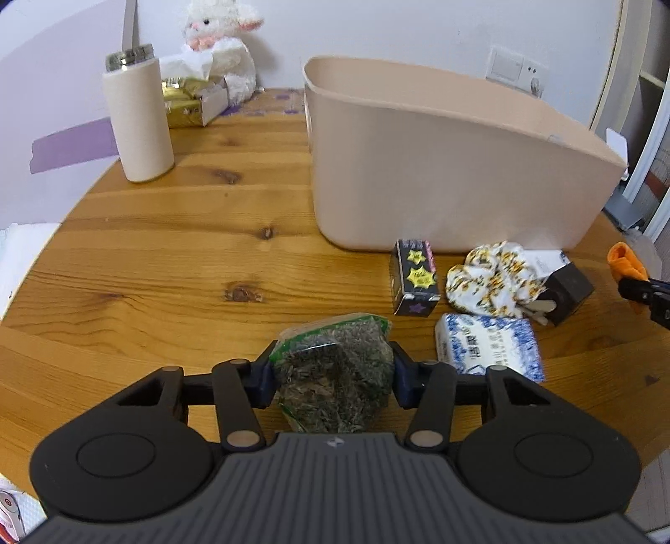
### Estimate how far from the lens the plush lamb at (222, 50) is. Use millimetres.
401 millimeters.

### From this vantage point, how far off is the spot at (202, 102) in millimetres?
387 millimeters.

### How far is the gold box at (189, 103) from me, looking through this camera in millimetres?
384 millimeters.

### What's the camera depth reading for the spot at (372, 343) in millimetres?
121 millimeters.

